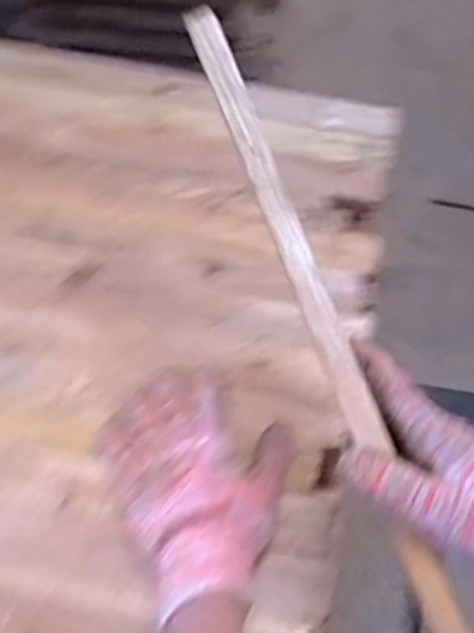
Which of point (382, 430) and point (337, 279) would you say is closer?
point (382, 430)

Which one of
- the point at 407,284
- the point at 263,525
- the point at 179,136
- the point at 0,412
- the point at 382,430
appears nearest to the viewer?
the point at 382,430

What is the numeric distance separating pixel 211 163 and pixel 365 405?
35.3cm

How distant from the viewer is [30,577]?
0.506 meters

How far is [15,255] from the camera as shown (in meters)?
0.625

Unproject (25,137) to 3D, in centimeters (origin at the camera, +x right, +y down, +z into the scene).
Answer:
(-21.1, -18.0, 71.0)

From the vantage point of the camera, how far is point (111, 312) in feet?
1.975

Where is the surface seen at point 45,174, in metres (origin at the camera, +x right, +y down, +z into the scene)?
(-0.186, -0.138, 0.685)

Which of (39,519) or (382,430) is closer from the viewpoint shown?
(382,430)

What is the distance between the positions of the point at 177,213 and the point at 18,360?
19.5 centimetres

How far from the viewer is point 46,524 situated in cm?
52.4

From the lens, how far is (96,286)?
0.613 metres

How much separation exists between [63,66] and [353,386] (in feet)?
1.756

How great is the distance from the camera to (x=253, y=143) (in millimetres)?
434

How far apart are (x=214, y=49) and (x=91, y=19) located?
1193 mm

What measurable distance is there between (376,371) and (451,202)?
131.0cm

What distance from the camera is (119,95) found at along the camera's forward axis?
72.3cm

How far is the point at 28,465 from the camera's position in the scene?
1.796ft

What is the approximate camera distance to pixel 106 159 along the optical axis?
0.693m

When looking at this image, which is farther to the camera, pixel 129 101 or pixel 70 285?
pixel 129 101

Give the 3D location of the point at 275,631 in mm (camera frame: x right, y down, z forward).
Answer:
(28, 222, 480)

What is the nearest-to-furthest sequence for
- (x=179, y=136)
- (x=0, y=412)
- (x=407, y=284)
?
1. (x=0, y=412)
2. (x=179, y=136)
3. (x=407, y=284)

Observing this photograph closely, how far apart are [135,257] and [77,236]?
5.7 cm
